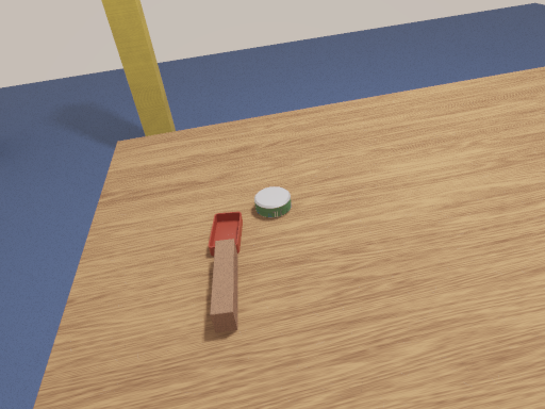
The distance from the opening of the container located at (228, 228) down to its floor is 0.022 m.
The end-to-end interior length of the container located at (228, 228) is 0.110 m.
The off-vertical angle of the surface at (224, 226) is 88 deg.
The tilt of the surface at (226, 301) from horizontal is 0 deg.
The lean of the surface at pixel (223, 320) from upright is 0 deg.
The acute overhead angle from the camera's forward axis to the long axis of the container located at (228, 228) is 5 deg.
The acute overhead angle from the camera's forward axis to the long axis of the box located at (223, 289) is 0 deg.
